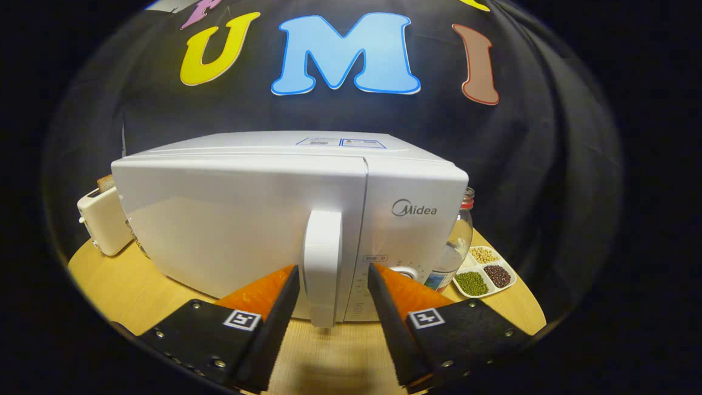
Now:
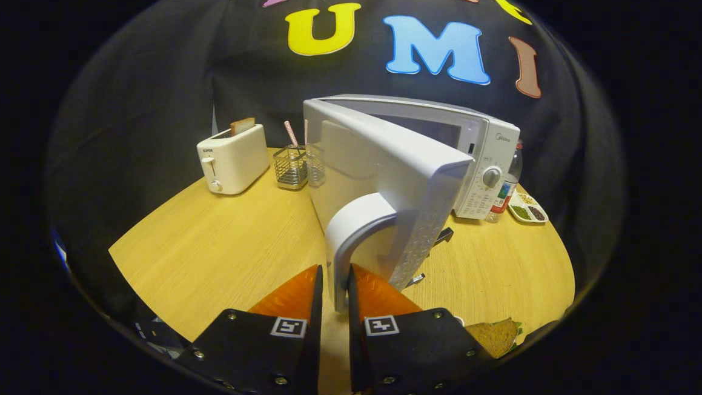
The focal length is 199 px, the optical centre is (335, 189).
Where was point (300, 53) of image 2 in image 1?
[186, 83]
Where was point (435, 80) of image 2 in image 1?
[338, 97]
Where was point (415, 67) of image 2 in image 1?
[308, 83]
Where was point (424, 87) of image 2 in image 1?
[323, 109]
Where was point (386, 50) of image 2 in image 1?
[276, 65]
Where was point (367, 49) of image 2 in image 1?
[252, 67]
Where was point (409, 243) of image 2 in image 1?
moved
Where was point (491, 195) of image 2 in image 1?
hidden
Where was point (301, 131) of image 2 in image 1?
hidden
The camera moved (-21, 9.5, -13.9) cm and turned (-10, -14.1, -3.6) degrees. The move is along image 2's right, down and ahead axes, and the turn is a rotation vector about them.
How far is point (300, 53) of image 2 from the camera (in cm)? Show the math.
Same point in image 1: (186, 83)
Lens distortion: too large to triangulate
Depth ≈ 57.5 cm
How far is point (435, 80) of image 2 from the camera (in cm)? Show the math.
Same point in image 1: (338, 97)
Lens distortion: too large to triangulate
Depth ≈ 49.2 cm
